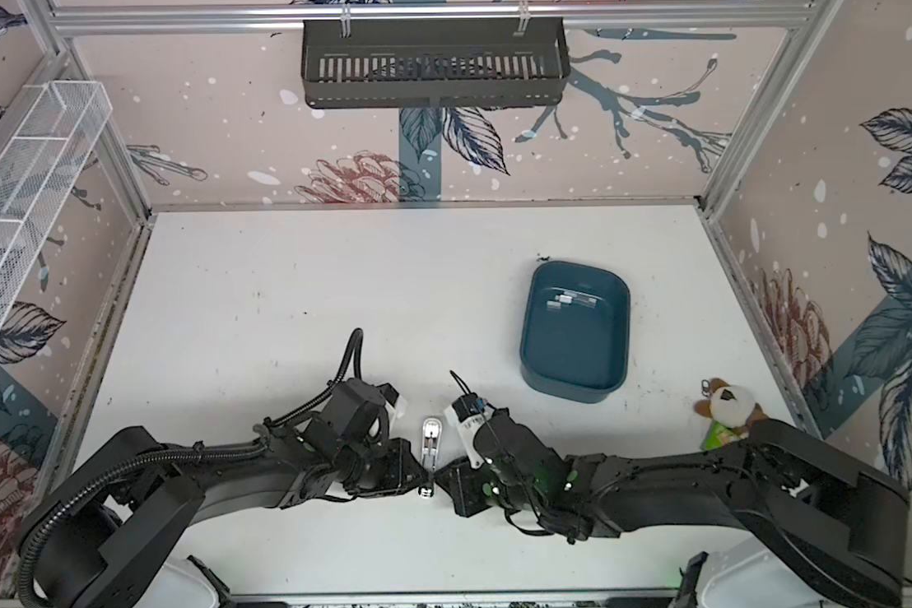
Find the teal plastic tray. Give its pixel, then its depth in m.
(575, 317), 1.060 m
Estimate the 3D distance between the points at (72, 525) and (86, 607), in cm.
6.1
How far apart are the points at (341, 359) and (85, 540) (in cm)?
34.3
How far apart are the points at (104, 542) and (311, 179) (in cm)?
87.3
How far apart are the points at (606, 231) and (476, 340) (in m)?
0.382
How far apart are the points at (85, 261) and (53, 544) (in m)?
0.817
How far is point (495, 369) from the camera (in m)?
0.992
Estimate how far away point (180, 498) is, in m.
0.455
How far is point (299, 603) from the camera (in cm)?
78.2
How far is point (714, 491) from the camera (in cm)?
50.1
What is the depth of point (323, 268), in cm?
113.0
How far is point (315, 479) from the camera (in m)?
0.656
